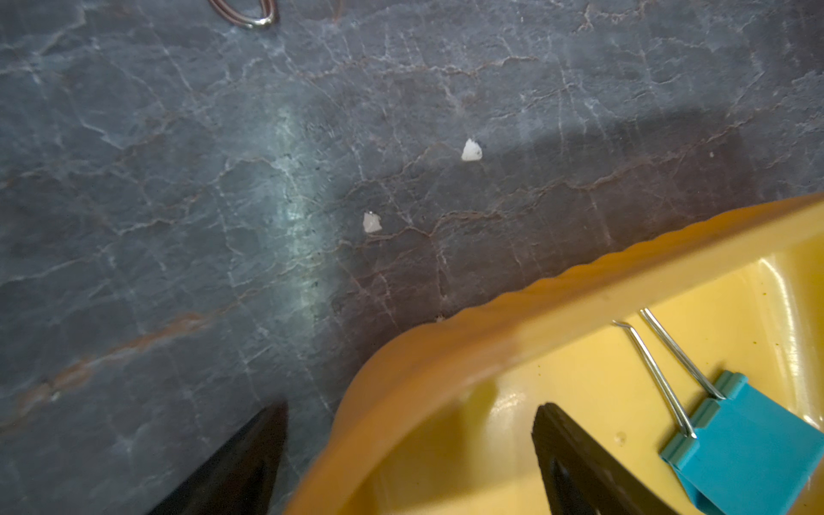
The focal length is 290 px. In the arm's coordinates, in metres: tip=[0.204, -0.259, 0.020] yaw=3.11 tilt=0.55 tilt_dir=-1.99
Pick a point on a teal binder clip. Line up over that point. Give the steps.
Teal binder clip: at (742, 455)
Going straight down, the gripper lands at: (401, 400)
Error right in the image ≈ 0.142 m
Error up in the image ≈ -0.028 m
Image right, in the arm's axes = (cos(yaw), sin(yaw)) = (cos(3.11), sin(3.11)) = (-1.000, 0.032)
Image up, in the arm's axes = (-sin(yaw), cos(yaw)) = (-0.032, -1.000)
Move = error right · image right + error up · image up = 0.142 · (-1.000, 0.032) + (-0.028) · (-0.032, -1.000) = (-0.141, 0.033) m
Target = tip + move = (0.204, -0.259) + (-0.141, 0.033) = (0.063, -0.226) m
Length of the move = √((-0.141)² + 0.033²) = 0.145 m
Lined up before the move (within 0.02 m)? 0.145 ≥ 0.02, so no
